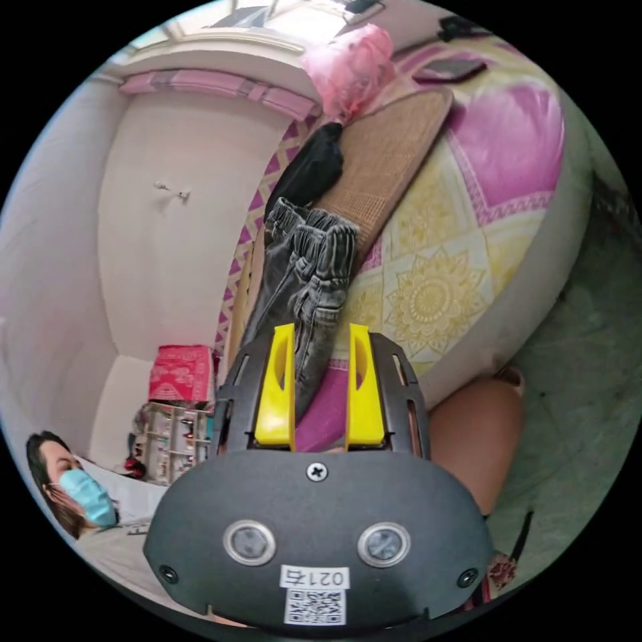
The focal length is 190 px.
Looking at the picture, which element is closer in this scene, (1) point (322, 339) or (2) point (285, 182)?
(1) point (322, 339)

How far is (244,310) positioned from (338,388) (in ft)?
3.812

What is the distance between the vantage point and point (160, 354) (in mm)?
2727

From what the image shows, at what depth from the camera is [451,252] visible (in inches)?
5.73

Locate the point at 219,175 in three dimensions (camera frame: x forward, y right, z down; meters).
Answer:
(1.511, -1.152, -1.688)

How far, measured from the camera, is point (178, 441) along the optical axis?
2304 mm

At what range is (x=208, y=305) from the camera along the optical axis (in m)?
2.643

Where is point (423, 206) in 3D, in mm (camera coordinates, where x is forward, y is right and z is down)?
(171, 112, -136)

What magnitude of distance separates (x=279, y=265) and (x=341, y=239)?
318 millimetres

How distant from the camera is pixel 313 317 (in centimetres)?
24.0

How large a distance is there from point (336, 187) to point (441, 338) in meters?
0.403

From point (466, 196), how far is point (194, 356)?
383.0 centimetres

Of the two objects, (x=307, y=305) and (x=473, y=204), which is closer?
(x=473, y=204)

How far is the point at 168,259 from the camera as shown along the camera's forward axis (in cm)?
195.0

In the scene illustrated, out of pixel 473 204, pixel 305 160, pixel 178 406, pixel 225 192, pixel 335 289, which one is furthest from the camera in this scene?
pixel 178 406

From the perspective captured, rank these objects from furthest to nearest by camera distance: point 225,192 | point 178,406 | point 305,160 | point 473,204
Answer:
point 178,406 > point 225,192 > point 305,160 > point 473,204

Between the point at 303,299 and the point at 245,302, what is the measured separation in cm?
109.6

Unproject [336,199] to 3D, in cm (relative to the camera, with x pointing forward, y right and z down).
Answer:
(35.6, 2.8, -27.7)

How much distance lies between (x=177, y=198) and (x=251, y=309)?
6.492 ft

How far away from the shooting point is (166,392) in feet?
7.918

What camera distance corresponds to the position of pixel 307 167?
1.217 ft

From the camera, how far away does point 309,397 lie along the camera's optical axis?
0.299m

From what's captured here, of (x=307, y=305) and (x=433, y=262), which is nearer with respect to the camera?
(x=433, y=262)
